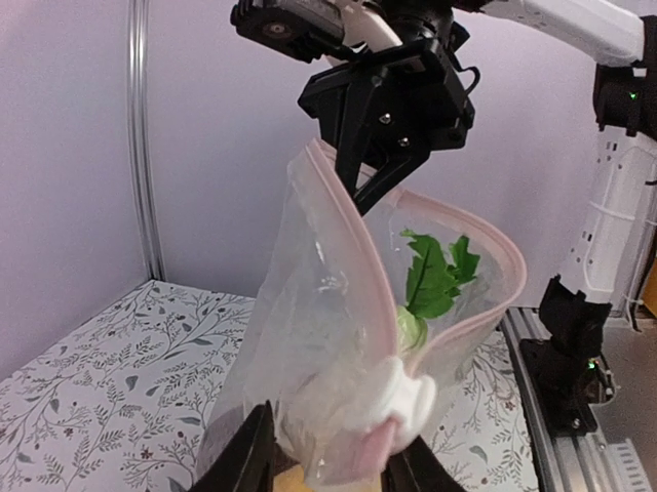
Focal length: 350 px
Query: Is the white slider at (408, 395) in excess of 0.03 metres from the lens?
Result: yes
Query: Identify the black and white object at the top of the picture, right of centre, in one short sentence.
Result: It is part of another robot arm with a black gripper.
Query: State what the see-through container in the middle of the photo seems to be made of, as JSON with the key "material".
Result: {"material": "plastic"}
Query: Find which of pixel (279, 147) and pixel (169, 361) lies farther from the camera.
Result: pixel (279, 147)
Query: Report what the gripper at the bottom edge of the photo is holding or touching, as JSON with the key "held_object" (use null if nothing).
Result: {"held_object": "translucent bag"}
